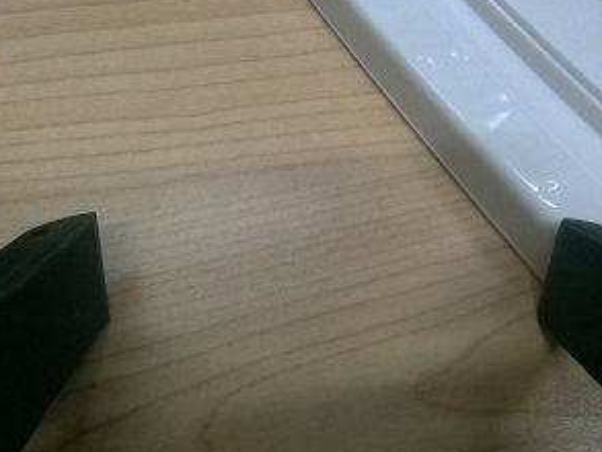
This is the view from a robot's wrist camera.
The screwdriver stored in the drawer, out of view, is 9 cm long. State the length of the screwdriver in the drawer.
9 cm

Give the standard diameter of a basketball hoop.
18 inches, about 46 cm

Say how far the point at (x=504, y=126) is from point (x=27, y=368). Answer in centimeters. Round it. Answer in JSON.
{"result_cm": 11}

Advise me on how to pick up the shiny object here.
Grip it gently but firmly by its edge, since the glossy surface may be slippery.

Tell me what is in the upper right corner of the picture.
It is part of a glossy white object with a smooth rounded edge and a raised rim.

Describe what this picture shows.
A close view of a light wood-grain surface with part of a glossy white object on it, framed by two dark gripper fingers.

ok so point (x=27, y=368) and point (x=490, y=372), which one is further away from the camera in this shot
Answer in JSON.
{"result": "point (x=490, y=372)"}

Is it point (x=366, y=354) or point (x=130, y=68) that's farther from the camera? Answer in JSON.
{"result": "point (x=130, y=68)"}

